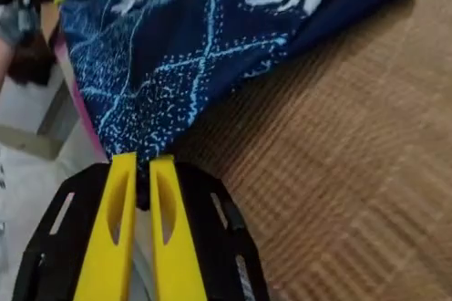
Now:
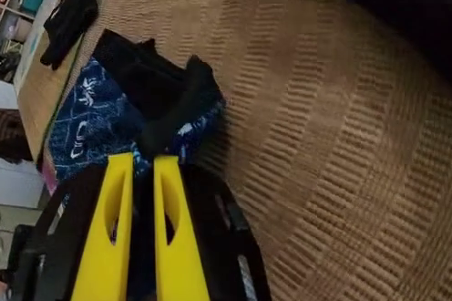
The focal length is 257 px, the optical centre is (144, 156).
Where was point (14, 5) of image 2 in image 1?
out of view
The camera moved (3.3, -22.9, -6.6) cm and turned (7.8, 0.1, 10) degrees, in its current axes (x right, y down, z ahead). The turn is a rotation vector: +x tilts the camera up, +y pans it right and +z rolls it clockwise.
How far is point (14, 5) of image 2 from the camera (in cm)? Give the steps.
Match in image 1: out of view, so can't triangulate
Estimated depth ≈ 218.6 cm
